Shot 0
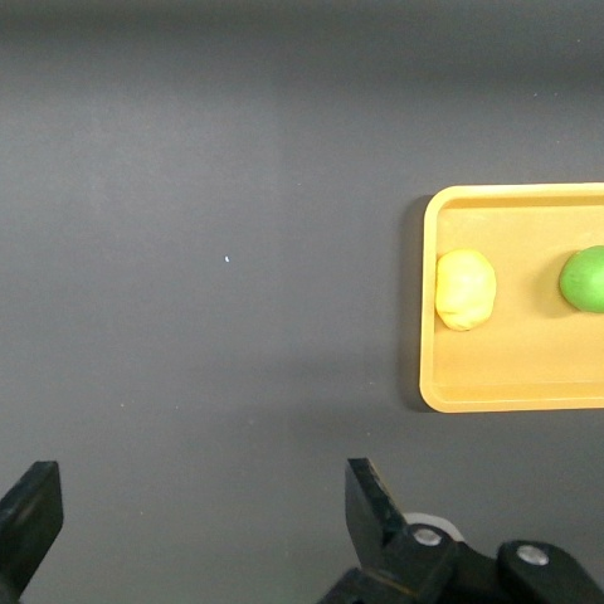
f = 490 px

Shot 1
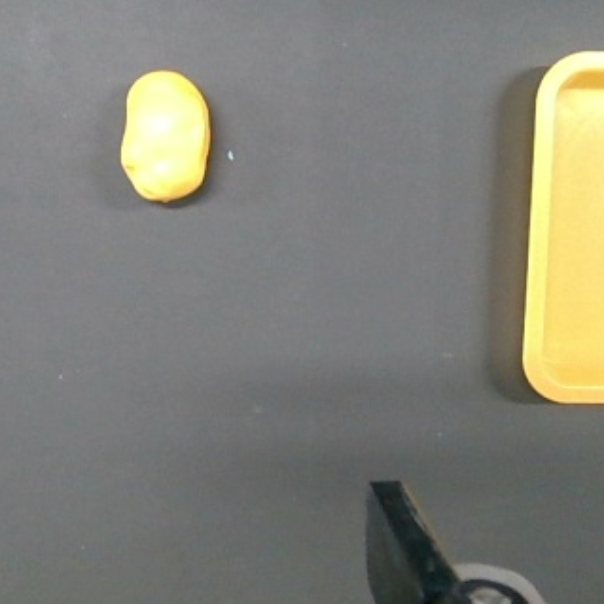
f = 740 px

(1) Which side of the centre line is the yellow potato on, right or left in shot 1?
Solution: left
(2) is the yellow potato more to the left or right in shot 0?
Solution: right
